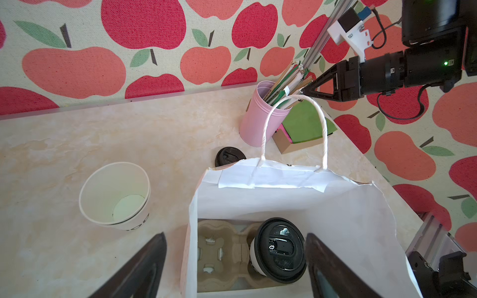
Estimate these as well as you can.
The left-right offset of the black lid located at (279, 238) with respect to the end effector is 7 cm right.
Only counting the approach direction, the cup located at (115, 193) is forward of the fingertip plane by 18 cm.
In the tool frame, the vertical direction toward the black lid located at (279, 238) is down.
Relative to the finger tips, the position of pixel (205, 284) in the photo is lower.
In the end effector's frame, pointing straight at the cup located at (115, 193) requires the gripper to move down.
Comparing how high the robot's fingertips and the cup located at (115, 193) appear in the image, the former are lower.
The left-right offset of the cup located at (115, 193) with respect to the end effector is 22 cm left.
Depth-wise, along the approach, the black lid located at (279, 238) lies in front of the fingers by 11 cm.
